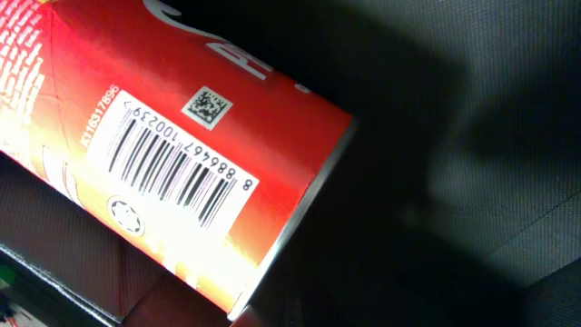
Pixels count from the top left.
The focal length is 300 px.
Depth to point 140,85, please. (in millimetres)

65 mm

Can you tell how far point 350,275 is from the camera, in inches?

5.3 in

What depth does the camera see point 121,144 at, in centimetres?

6.5 cm

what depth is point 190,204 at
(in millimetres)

63 mm

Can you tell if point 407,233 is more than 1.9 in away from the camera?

Yes

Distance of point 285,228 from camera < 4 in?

Yes

